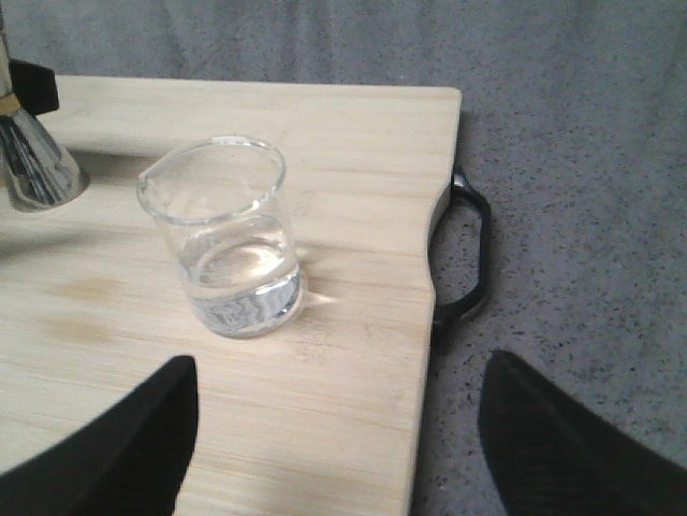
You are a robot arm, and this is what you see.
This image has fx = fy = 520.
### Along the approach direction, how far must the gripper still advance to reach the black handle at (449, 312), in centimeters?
Roughly 8.7 cm.

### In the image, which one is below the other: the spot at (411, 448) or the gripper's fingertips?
The spot at (411, 448).

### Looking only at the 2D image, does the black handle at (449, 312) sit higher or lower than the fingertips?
Higher.

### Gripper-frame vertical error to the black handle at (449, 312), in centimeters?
2.7 cm down.

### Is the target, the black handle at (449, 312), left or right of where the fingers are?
Right.

